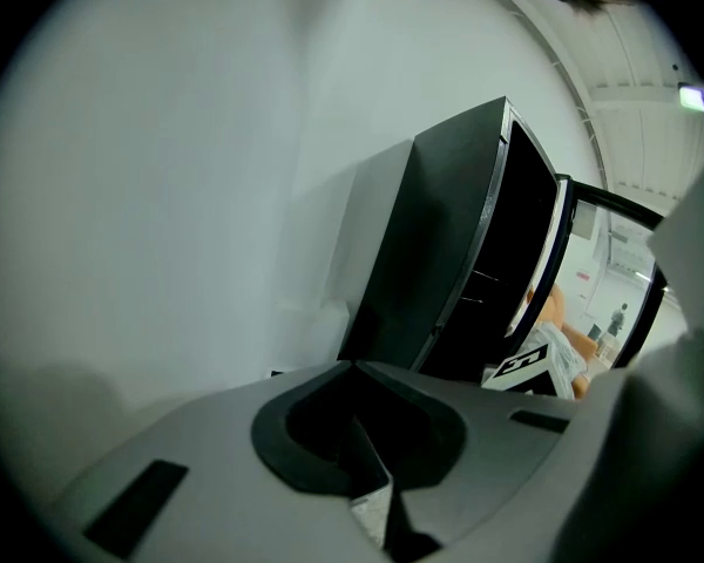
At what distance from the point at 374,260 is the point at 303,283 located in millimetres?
271

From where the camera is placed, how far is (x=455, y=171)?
32.3 centimetres

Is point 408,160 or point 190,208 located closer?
point 190,208

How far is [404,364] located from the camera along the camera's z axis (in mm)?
409

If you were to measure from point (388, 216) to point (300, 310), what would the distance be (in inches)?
17.13

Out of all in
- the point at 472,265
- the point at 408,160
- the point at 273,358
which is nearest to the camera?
the point at 472,265

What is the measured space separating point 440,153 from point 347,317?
0.569 m

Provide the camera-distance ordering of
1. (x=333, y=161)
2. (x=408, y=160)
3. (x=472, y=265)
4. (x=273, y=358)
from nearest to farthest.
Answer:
(x=472, y=265)
(x=333, y=161)
(x=408, y=160)
(x=273, y=358)

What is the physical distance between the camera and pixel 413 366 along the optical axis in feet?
1.249

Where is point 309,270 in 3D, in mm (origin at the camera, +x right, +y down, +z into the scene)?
(-128, -33, 519)

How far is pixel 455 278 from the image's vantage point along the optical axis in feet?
1.017

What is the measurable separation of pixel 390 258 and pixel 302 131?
17.34 inches

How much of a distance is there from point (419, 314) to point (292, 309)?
0.375m

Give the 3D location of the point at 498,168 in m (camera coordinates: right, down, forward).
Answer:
(0.270, -0.206, 0.236)

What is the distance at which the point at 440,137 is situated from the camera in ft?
1.210

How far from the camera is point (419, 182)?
45.0 cm

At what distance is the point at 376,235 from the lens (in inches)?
23.88

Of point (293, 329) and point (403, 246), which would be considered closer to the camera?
point (403, 246)

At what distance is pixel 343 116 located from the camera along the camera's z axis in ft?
1.222

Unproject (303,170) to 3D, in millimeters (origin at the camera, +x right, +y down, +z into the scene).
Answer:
(-127, -289, 406)

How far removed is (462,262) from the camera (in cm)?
29.9

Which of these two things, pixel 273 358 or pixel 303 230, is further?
pixel 273 358

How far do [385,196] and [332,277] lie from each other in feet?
1.107
